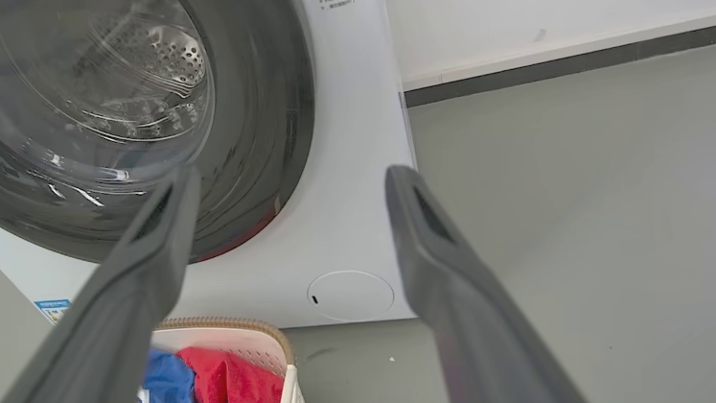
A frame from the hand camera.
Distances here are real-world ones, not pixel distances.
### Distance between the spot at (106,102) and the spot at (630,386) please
67.0cm

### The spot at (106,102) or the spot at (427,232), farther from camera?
the spot at (106,102)

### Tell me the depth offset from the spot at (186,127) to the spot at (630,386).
9.6cm

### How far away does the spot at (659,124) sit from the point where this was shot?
90.0cm

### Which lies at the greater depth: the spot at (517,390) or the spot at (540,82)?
the spot at (540,82)

